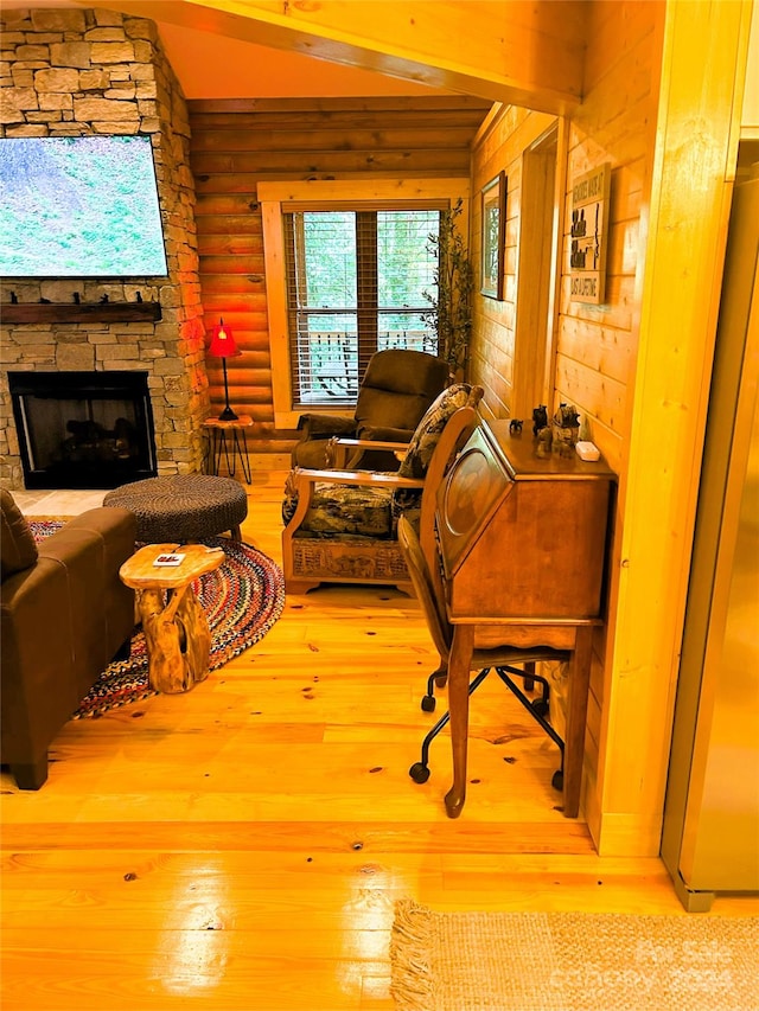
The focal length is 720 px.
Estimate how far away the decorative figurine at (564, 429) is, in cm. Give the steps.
Edge pixels: (566, 403), (565, 454)
Physical span ~ 14.9 cm
Span in the image = sqrt((566 - 565)**2 + (454 - 403)**2) = 51 px
Depth = focal length * physical span / span in the image = 720 * 14.9 / 51 = 210.4 cm
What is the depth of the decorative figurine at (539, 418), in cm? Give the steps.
Edge pixels: (536, 406), (538, 434)
Physical span ~ 8.8 cm
Span in the image = sqrt((538 - 536)**2 + (434 - 406)**2) = 28 px
Depth = focal length * physical span / span in the image = 720 * 8.8 / 28 = 226.3 cm
